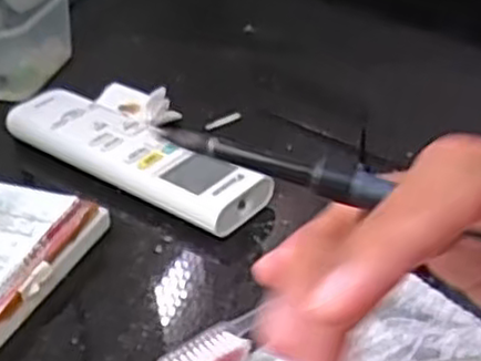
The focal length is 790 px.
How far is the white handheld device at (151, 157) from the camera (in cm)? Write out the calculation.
Edge pixels: (36, 95), (265, 209)
True size ≈ 14.7 cm
Size in the image = sqrt((265 - 36)^2 + (209 - 95)^2) = 256 px
Distance from the camera = focal length * true size / size in the image = 790 * 14.7 / 256 = 45.4 cm
